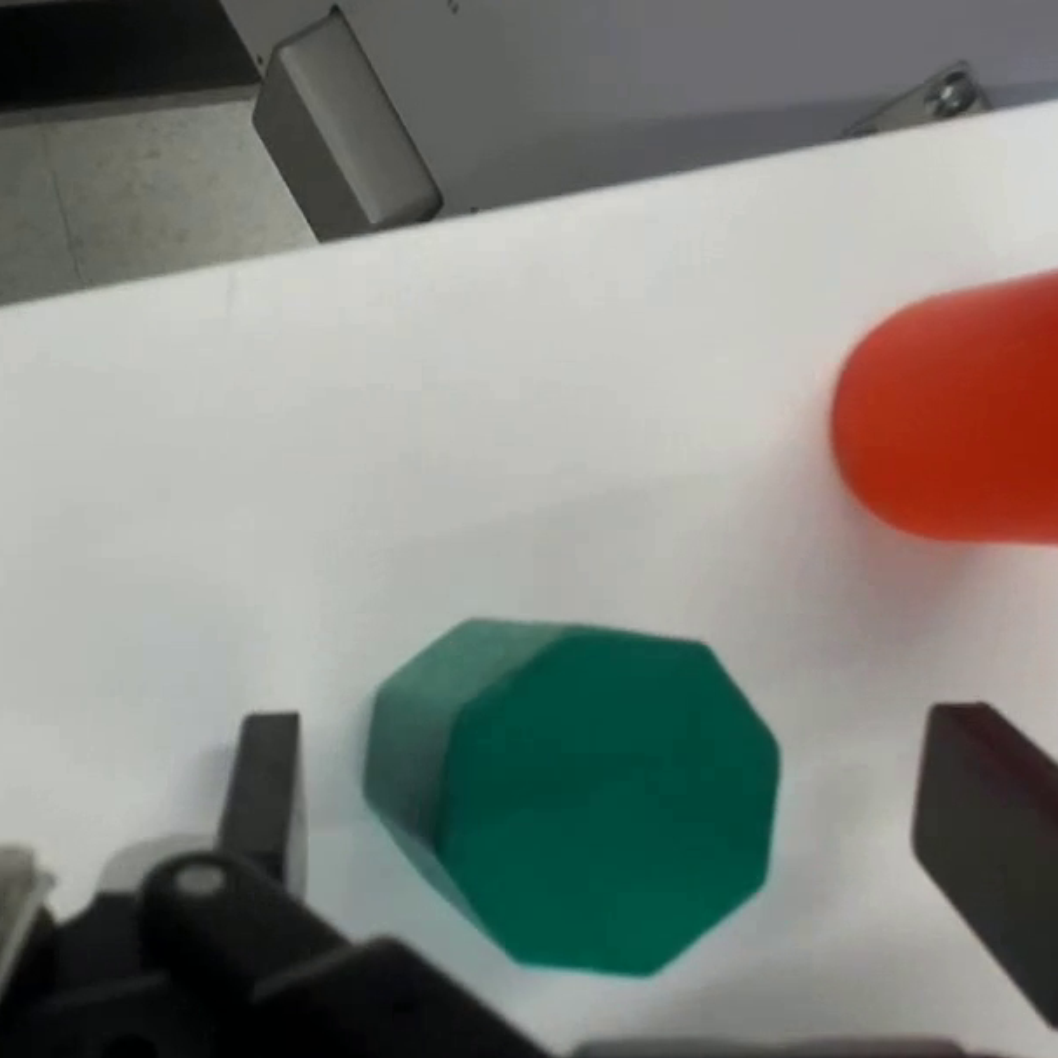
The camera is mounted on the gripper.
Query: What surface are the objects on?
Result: They are on a smooth white surface.
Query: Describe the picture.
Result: A green octagonal block sits between dark gripper fingers on a white surface, with a rounded red object partly in view at the right.
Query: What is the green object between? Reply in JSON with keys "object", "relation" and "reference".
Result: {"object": "green block", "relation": "between", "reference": "gripper fingers"}
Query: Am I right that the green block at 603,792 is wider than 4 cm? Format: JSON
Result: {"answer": true}
